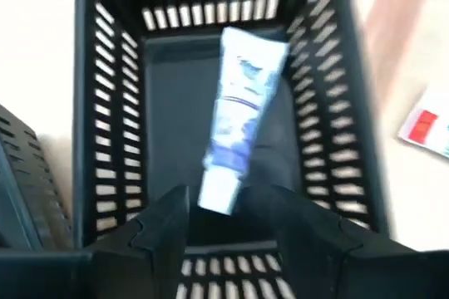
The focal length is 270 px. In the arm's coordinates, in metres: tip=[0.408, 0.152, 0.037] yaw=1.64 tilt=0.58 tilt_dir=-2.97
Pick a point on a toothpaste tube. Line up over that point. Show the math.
Toothpaste tube: at (254, 55)
Spot straight below the gripper: (230, 201)
Gap right in the picture ≈ 0.015 m
Gap up in the picture ≈ 0.078 m
Picture right, in the arm's axes = (cos(yaw), sin(yaw)) = (cos(1.64), sin(1.64)) = (-0.069, 0.998)
Picture up, in the arm's axes = (-sin(yaw), cos(yaw)) = (-0.998, -0.069)
Move = gap right * picture right + gap up * picture up = 0.015 * (-0.069, 0.998) + 0.078 * (-0.998, -0.069) = (-0.079, 0.010) m
Goal = tip + move = (0.408, 0.152) + (-0.079, 0.010) = (0.329, 0.162) m
Length of the move = sqrt((-0.079)^2 + 0.010^2) = 0.080 m
Lined up to begin with (within 0.02 m)? 0.080 >= 0.02, so no
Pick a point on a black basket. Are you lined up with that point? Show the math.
Black basket: at (22, 189)
Spot straight below the gripper: (230, 201)
Gap right in the picture ≈ -0.080 m
Gap up in the picture ≈ 0.003 m
Picture right, in the arm's axes = (cos(yaw), sin(yaw)) = (cos(1.64), sin(1.64)) = (-0.069, 0.998)
Picture up, in the arm's axes = (-sin(yaw), cos(yaw)) = (-0.998, -0.069)
Move = gap right * picture right + gap up * picture up = -0.080 * (-0.069, 0.998) + 0.003 * (-0.998, -0.069) = (0.003, -0.080) m
Goal = tip + move = (0.408, 0.152) + (0.003, -0.080) = (0.411, 0.072) m
Length of the move = sqrt(0.003^2 + (-0.080)^2) = 0.080 m
Lined up (within 0.02 m)? 0.080 >= 0.02, so no
